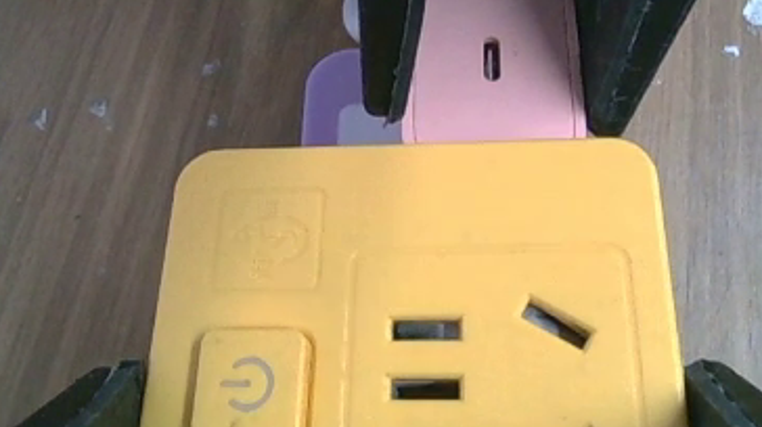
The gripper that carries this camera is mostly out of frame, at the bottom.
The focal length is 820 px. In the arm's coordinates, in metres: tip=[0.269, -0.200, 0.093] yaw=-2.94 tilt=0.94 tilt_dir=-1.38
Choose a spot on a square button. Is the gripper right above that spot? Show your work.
Square button: pixel (252, 381)
Spot straight below the gripper: (411, 418)
Offset right in the picture ≈ -0.017 m
Offset up in the picture ≈ 0.002 m
Picture right, in the arm's axes = (cos(yaw), sin(yaw)) = (cos(-2.94), sin(-2.94)) = (-0.980, -0.200)
Picture up, in the arm's axes = (-sin(yaw), cos(yaw)) = (0.200, -0.980)
Move = offset right · picture right + offset up · picture up = -0.017 · (-0.980, -0.200) + 0.002 · (0.200, -0.980) = (0.017, 0.001) m
New position = tip + move = (0.269, -0.200) + (0.017, 0.001) = (0.286, -0.199) m
Distance to move = √(0.017² + 0.001²) = 0.017 m
Lined up (within 0.02 m)? 0.017 < 0.02, so yes
